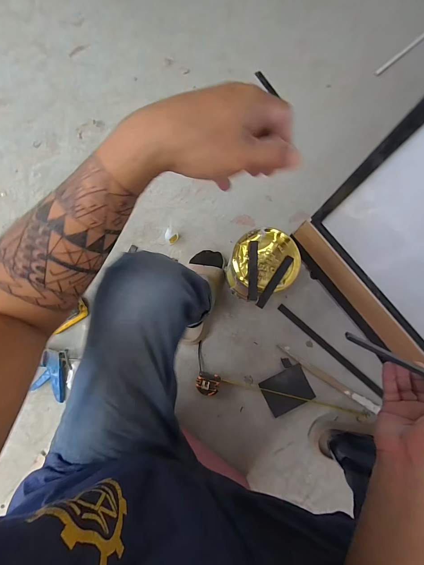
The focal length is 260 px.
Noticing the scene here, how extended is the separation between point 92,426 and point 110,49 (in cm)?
126.1

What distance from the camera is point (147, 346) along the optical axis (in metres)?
0.319

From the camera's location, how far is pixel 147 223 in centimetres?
87.0

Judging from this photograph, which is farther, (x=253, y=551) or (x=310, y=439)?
(x=310, y=439)

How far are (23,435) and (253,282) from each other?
2.559 ft

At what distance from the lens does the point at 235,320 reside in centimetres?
81.1

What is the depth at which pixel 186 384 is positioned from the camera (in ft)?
2.509

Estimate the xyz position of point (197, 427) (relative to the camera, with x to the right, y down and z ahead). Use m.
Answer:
(-0.045, 0.420, 0.734)

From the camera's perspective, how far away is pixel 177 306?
1.120ft

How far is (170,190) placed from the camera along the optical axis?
894 millimetres

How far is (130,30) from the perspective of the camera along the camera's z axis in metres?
1.000

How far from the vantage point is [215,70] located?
1.006m

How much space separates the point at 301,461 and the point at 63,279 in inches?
32.31

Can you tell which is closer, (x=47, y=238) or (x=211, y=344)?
(x=47, y=238)

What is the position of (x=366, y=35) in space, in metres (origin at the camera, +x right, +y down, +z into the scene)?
(0.486, -0.785, 0.906)

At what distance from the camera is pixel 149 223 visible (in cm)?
86.8

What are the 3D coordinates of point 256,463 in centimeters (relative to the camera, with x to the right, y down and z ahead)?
(12.4, 52.0, 73.9)

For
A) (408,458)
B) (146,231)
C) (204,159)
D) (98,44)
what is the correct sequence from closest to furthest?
(204,159), (408,458), (146,231), (98,44)

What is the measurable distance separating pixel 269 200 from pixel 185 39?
70.6 centimetres

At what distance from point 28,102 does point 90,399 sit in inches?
43.93

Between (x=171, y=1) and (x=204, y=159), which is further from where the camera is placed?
(x=171, y=1)

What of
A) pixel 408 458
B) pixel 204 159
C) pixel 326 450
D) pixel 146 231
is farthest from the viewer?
pixel 146 231

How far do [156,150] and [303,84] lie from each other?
1088 mm
